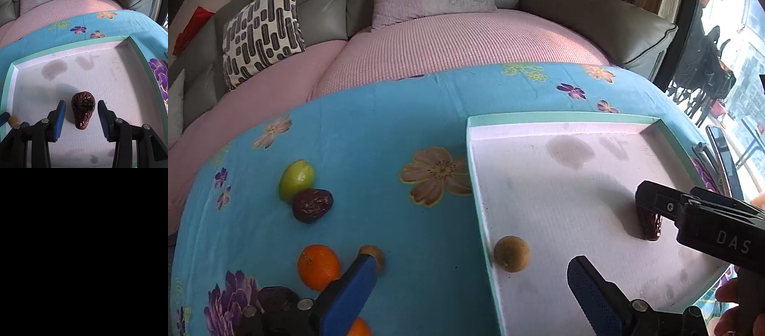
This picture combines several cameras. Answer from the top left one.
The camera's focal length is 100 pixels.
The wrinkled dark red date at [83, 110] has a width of 31 millimeters.
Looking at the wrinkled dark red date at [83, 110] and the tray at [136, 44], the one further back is the tray.
